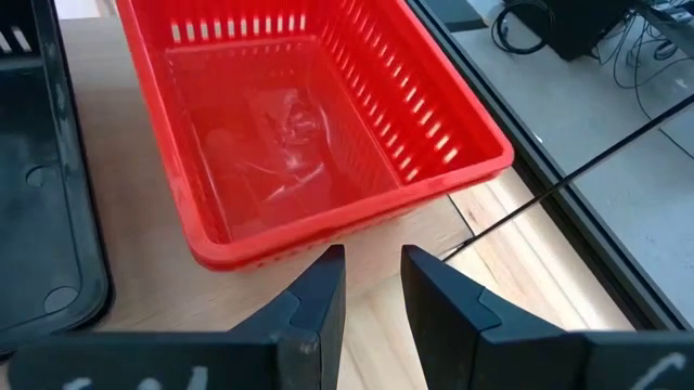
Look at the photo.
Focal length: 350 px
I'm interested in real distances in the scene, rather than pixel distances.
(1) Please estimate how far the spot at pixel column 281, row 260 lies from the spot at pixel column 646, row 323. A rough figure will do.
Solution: Close to 0.25 m.
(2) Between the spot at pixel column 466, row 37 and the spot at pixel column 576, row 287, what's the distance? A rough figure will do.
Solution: I get 1.91 m.
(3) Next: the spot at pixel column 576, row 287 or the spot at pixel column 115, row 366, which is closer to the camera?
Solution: The spot at pixel column 115, row 366, I think.
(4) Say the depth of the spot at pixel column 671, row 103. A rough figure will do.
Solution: That's 2.02 m.
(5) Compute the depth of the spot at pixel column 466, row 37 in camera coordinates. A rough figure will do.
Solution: Close to 1.85 m.
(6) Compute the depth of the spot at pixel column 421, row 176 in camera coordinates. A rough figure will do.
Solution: 0.19 m from the camera.
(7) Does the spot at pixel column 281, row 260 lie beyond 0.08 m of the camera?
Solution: Yep.
